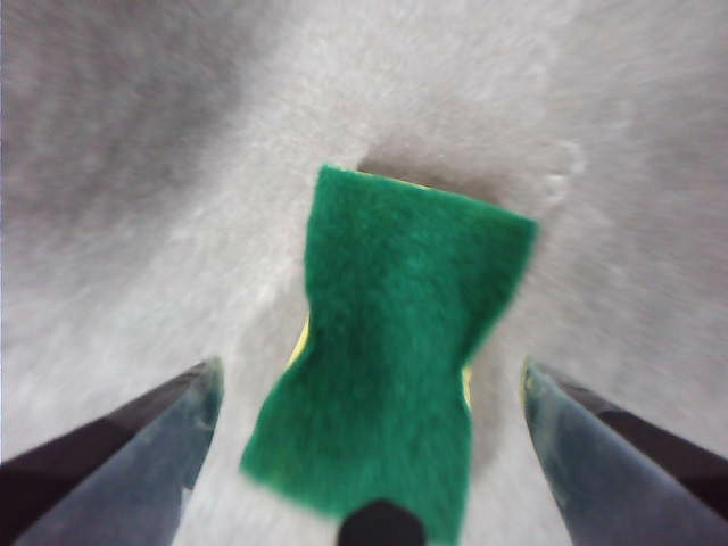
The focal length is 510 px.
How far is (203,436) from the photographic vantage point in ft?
0.39

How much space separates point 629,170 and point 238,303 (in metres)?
0.15

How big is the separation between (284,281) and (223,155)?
0.05 m

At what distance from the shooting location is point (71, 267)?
19.3cm

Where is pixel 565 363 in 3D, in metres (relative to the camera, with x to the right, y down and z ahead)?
(0.067, 0.032, 0.179)

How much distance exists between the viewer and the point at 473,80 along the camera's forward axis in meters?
0.18

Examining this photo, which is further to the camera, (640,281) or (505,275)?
(640,281)

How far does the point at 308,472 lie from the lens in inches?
5.89

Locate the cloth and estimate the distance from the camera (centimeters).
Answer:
(394, 353), 14.9 centimeters

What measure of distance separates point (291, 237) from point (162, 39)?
9.0 centimetres

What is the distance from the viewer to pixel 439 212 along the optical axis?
145 millimetres

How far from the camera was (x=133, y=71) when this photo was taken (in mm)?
193

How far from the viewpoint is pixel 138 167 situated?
0.19m

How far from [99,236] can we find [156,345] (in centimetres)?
4.6

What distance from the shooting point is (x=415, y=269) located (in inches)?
5.77

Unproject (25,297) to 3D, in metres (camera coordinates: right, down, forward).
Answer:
(-0.131, 0.010, 0.194)

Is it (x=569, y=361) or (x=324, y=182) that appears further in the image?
(x=569, y=361)
